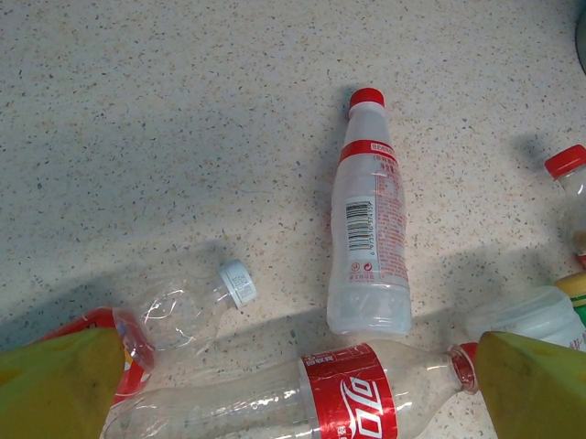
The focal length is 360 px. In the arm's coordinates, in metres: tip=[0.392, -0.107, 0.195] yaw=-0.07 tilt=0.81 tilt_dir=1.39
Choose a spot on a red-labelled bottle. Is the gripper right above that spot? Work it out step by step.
Red-labelled bottle: pixel (365, 403)
Where the gripper would land: (269, 344)
Offset right in the image: about 0.052 m
Offset up in the image: about -0.030 m
Image right, in the arm's axes = (cos(yaw), sin(yaw)) = (cos(-0.07), sin(-0.07)) = (0.998, -0.070)
Image up, in the arm's axes = (-sin(yaw), cos(yaw)) = (0.070, 0.998)
Move = offset right * image right + offset up * image up = 0.052 * (0.998, -0.070) + (-0.030) * (0.070, 0.998) = (0.050, -0.034) m
Target = tip + move = (0.392, -0.107) + (0.050, -0.034) = (0.442, -0.141) m
Length of the move = sqrt(0.050^2 + (-0.034)^2) = 0.060 m
Lined up (within 0.02 m)? 0.060 >= 0.02, so no
